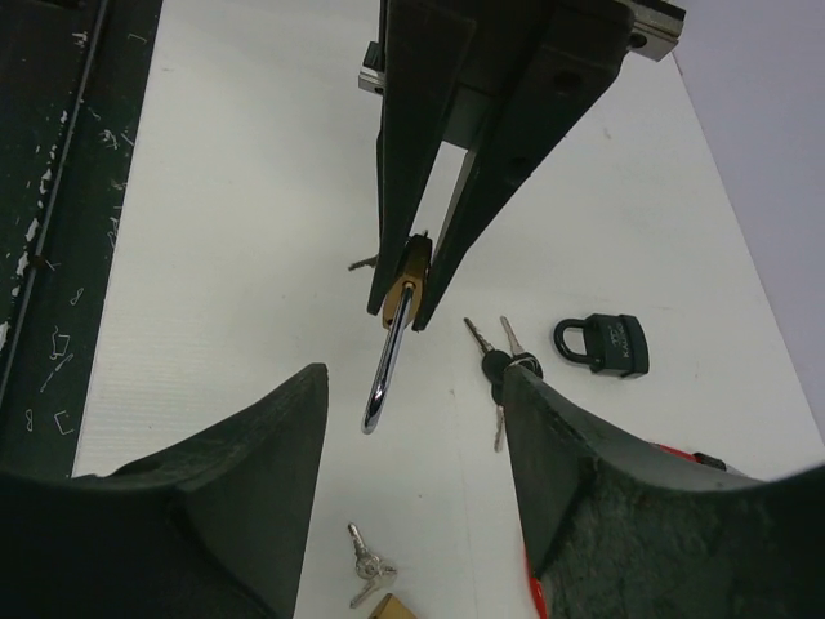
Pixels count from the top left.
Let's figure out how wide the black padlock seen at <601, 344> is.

Around 5.4 centimeters.

